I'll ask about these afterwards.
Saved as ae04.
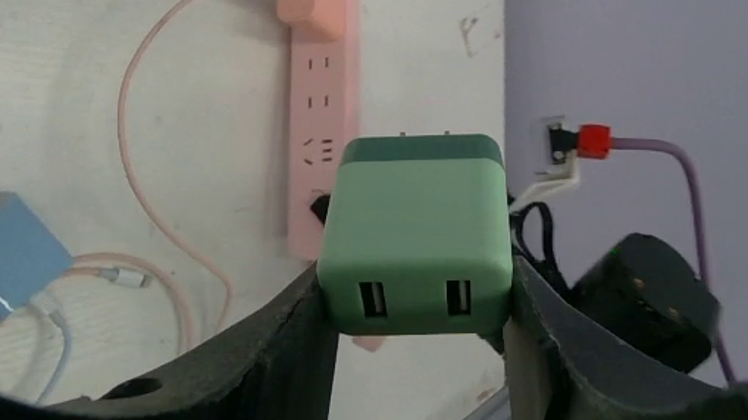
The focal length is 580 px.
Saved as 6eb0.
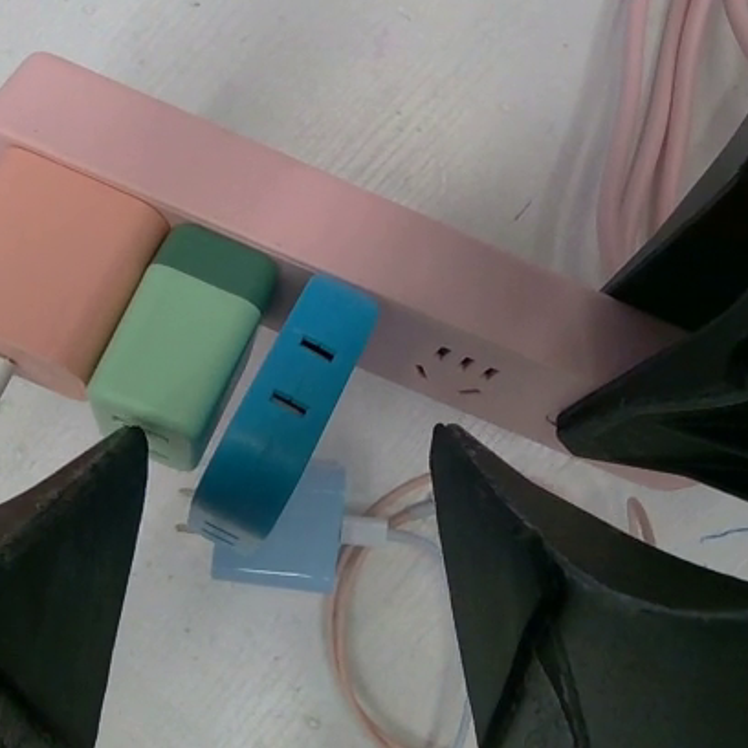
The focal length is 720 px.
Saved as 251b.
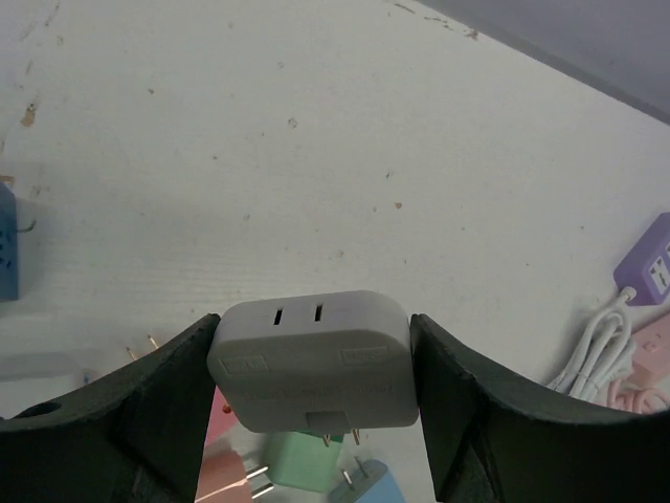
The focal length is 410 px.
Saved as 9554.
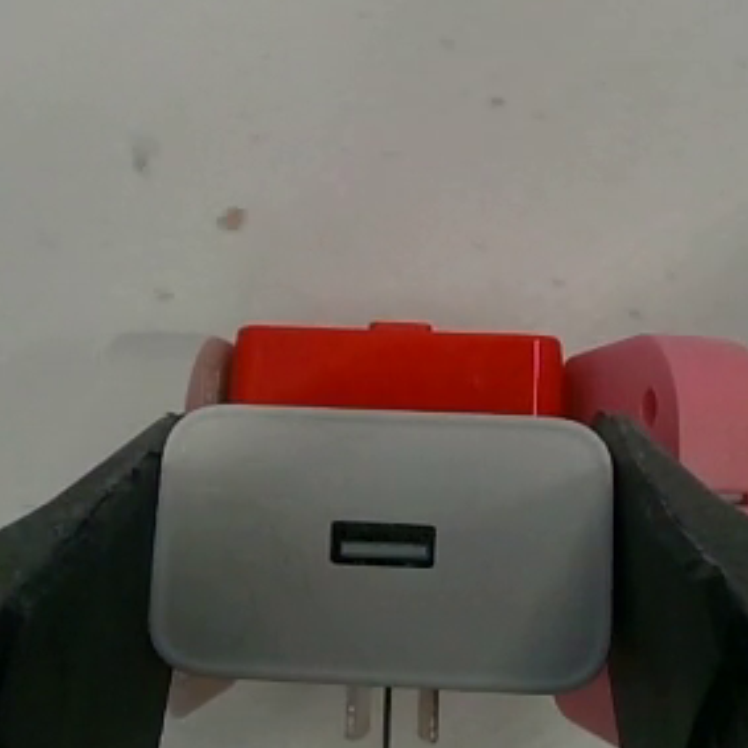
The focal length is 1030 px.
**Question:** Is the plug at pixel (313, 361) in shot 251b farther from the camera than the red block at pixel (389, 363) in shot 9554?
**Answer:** no

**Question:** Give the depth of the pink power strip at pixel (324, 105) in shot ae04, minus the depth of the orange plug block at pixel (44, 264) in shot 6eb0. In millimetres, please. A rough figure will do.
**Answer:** 254mm

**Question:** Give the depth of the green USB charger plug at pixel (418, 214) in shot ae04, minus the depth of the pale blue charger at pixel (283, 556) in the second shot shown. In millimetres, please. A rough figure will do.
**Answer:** -109mm

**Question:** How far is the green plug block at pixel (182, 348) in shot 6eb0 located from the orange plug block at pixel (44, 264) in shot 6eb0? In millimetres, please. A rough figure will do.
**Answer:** 34mm

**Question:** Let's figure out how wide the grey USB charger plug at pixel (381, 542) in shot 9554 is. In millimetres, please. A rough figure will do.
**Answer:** 31mm

